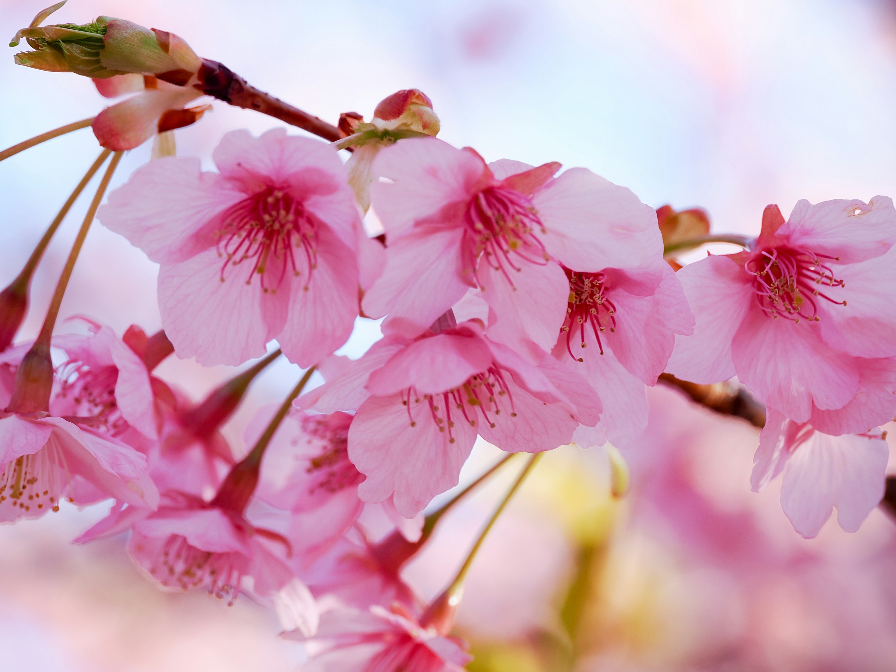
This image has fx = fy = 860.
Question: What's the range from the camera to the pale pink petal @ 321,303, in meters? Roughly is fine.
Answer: Approximately 0.10 m

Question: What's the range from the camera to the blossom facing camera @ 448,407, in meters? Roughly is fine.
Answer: Approximately 0.10 m

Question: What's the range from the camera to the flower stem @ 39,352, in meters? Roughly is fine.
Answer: Approximately 0.10 m

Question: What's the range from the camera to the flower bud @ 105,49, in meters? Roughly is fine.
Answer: Approximately 0.09 m

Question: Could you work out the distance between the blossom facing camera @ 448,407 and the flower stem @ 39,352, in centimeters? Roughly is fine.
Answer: Approximately 5 cm

